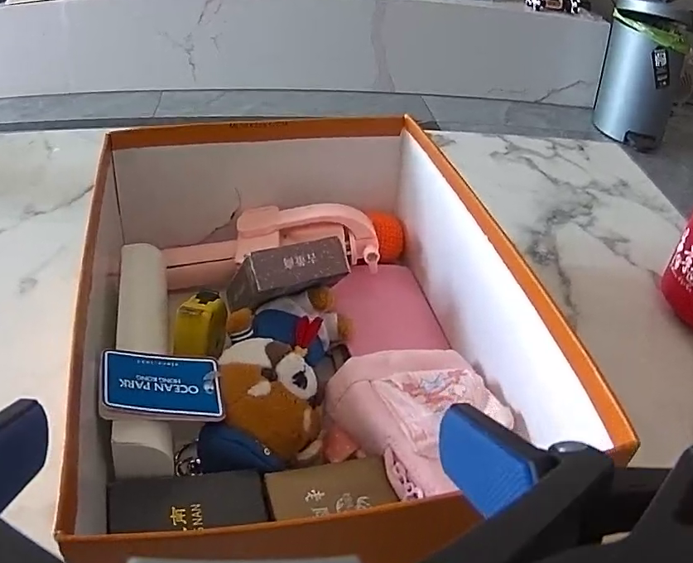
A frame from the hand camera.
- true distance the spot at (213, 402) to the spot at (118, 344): 0.065m
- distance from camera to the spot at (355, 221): 0.413m
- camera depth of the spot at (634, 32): 1.543m
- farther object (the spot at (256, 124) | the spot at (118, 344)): The spot at (256, 124)
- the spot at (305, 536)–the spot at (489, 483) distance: 0.105m
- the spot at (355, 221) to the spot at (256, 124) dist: 0.093m
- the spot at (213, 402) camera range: 0.289m
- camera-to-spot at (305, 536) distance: 0.193m
